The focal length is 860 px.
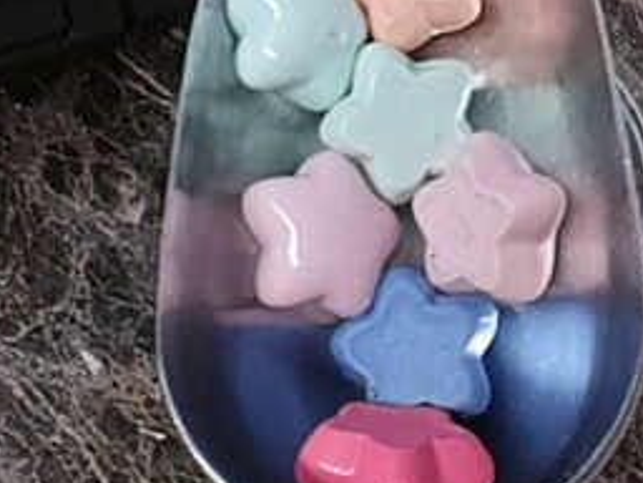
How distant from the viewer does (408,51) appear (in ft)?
0.430

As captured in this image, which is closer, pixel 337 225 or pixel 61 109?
pixel 337 225

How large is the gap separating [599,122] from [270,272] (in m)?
0.050

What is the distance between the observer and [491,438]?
0.363 ft

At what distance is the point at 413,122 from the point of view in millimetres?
127

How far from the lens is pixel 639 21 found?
13.39 inches

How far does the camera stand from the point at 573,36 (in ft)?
0.396

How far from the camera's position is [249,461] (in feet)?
0.340

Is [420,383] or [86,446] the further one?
[86,446]

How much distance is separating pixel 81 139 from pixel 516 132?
7.79 inches

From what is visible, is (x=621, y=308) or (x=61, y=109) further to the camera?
(x=61, y=109)

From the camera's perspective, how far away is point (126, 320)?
26.9 cm

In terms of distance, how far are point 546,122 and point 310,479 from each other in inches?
2.41

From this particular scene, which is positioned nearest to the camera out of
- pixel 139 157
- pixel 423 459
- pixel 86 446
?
pixel 423 459

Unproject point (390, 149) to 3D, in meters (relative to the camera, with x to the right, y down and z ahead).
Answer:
(0.010, -0.013, 0.126)

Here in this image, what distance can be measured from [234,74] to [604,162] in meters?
0.055

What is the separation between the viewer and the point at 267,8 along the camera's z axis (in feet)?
0.406

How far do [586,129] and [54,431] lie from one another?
0.197m

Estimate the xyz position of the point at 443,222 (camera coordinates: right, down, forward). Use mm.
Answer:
(17, -3, 122)

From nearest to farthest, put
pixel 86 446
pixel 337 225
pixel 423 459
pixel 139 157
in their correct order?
pixel 423 459 → pixel 337 225 → pixel 86 446 → pixel 139 157

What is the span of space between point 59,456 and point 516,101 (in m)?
0.188

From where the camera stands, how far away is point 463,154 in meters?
0.124

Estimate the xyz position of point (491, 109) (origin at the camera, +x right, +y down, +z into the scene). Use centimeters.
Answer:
(2.6, -2.0, 12.8)
